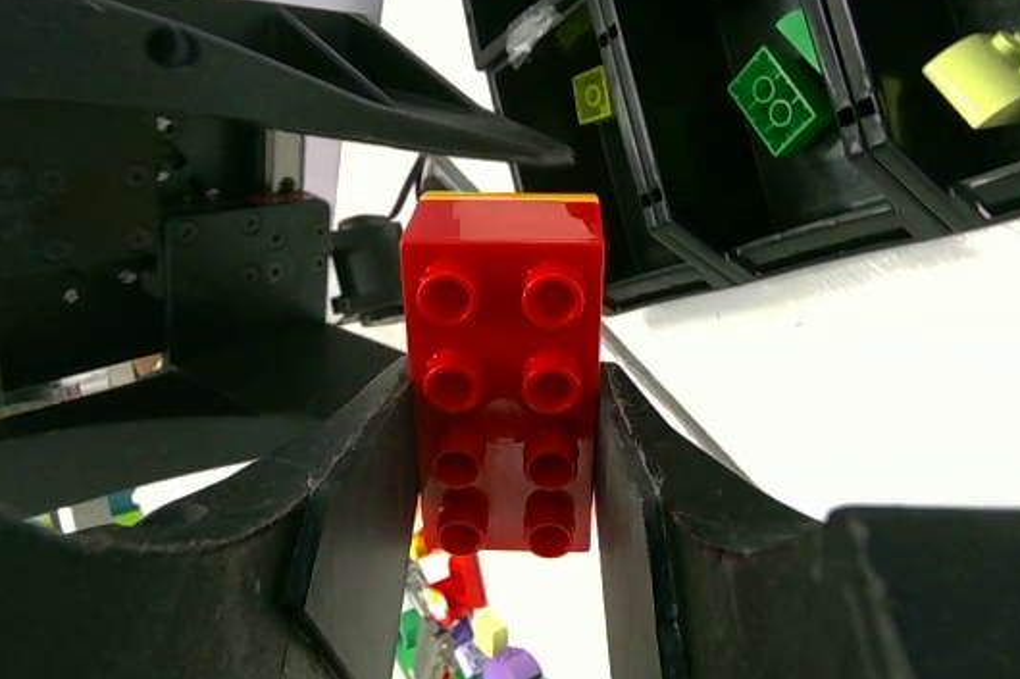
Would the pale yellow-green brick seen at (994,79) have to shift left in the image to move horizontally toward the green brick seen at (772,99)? Yes.
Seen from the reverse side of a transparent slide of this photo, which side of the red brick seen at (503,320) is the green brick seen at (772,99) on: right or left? Left.
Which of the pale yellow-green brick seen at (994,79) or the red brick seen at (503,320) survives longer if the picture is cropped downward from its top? The red brick.
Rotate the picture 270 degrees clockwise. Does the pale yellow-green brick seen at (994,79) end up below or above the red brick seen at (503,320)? Above.
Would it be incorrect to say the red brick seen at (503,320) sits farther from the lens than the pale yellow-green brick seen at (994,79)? Yes.
